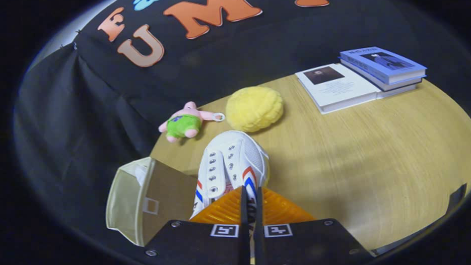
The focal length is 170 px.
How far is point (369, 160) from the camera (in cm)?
25.1
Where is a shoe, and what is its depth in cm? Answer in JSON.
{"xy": [231, 172], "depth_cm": 16.2}
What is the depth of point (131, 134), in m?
0.78
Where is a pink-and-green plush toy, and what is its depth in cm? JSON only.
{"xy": [182, 126], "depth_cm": 50.5}
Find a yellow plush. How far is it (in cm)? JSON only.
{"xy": [256, 104], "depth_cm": 38.8}
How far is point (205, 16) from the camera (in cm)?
44.5
